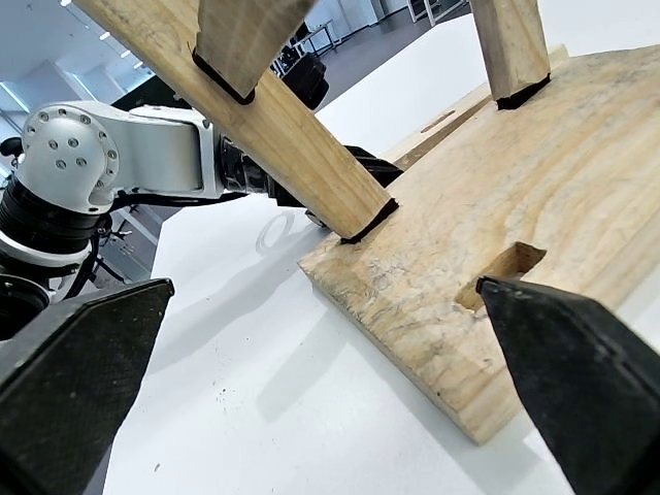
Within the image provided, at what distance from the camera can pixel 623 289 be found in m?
0.108

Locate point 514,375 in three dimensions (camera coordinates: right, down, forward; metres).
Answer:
(0.048, 0.027, 0.079)

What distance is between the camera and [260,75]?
11.8 centimetres

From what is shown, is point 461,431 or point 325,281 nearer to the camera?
point 461,431

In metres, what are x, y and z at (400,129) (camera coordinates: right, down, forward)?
(0.084, -0.155, 0.353)

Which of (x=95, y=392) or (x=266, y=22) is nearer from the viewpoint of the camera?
(x=95, y=392)

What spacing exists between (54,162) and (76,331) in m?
0.198

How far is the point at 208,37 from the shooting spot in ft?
0.373

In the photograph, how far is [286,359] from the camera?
0.181 meters

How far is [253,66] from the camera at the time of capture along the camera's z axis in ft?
0.378

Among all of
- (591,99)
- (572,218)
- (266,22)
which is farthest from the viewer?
(591,99)

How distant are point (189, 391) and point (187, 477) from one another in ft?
0.186

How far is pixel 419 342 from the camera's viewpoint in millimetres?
118

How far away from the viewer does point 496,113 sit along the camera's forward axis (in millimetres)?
209

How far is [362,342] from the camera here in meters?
0.161

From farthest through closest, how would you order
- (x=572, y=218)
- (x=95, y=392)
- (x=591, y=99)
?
(x=591, y=99), (x=572, y=218), (x=95, y=392)

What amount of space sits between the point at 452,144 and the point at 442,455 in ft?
0.606

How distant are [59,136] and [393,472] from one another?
254 mm

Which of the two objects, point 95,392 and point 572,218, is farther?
point 572,218

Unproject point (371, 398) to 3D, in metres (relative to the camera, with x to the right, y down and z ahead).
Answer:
(0.020, 0.057, 0.137)

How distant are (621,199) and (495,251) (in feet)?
0.152

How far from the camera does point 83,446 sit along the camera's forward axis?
60 mm

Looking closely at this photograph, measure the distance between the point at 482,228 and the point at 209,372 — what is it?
0.603ft
